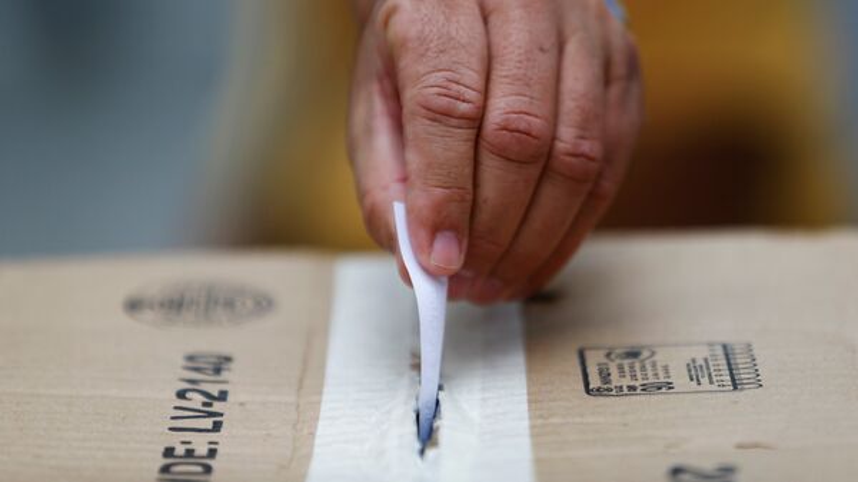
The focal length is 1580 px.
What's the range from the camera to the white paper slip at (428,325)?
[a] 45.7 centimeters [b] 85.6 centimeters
a

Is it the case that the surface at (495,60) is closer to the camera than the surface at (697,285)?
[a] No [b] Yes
b

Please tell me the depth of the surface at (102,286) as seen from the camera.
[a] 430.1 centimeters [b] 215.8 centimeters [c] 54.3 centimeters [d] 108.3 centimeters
c

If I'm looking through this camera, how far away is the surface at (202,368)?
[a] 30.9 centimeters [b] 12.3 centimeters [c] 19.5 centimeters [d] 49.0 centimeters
d

